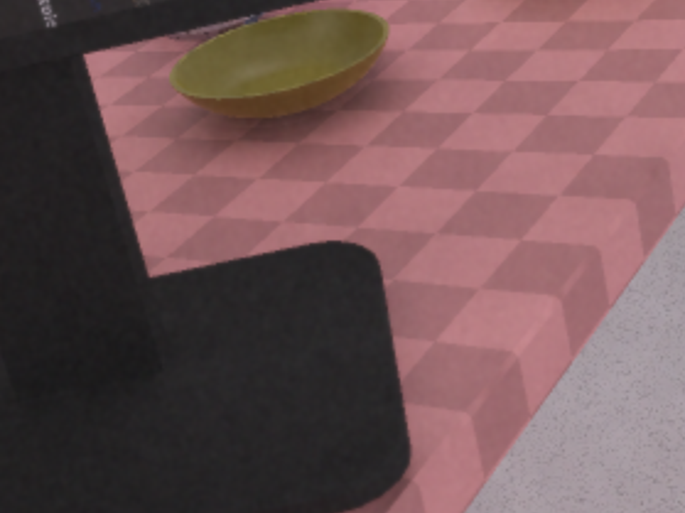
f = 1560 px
Prompt: Which of the bowl seen at column 281, row 62 and the surface at column 104, row 330 is at the greater distance from the camera? Use a full sentence.
Response: Out of the bowl seen at column 281, row 62 and the surface at column 104, row 330, the one further from the camera is the bowl seen at column 281, row 62.

Prompt: Which of the surface at column 175, row 266 and the surface at column 11, row 202 is at the greater distance from the camera? Use a full sentence.
Response: Out of the surface at column 175, row 266 and the surface at column 11, row 202, the one further from the camera is the surface at column 175, row 266.

Prompt: Which of the surface at column 106, row 258 and the surface at column 276, row 229 is at the greater distance from the camera? Use a full sentence.
Response: Out of the surface at column 106, row 258 and the surface at column 276, row 229, the one further from the camera is the surface at column 276, row 229.

Prompt: From where this photo was taken, how far away is the surface at column 344, row 349? Use a full sentence.
Response: The distance between the lens and the surface at column 344, row 349 is 55.0 cm.

Prompt: For this image, determine the depth of the surface at column 187, row 320. Use a full sentence.
Response: The picture puts the surface at column 187, row 320 at a depth of 59.2 cm.

Prompt: Measure the straight-line distance from the bowl seen at column 281, row 62 to the surface at column 187, row 320. Use a full sentence.
Response: The 3D distance between the bowl seen at column 281, row 62 and the surface at column 187, row 320 comes to 27.7 cm.

